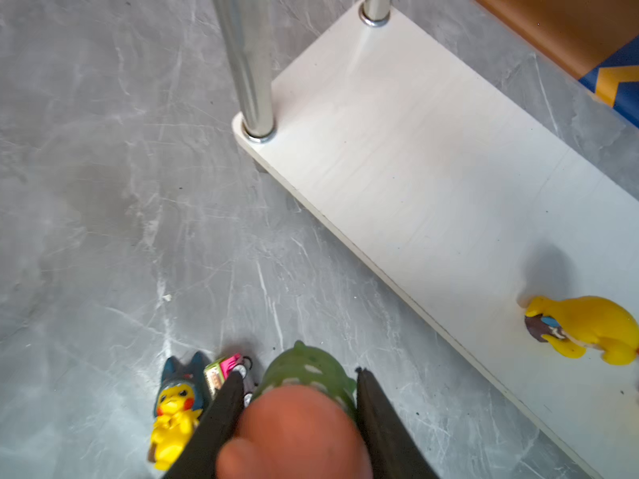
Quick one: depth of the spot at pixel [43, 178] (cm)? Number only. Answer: 25.6
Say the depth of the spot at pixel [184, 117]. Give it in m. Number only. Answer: 0.286
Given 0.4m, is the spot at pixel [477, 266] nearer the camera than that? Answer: yes
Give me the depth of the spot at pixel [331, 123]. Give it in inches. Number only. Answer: 9.2
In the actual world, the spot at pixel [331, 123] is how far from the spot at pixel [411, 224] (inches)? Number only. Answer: 4.1
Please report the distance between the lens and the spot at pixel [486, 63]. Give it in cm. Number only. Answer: 34.7
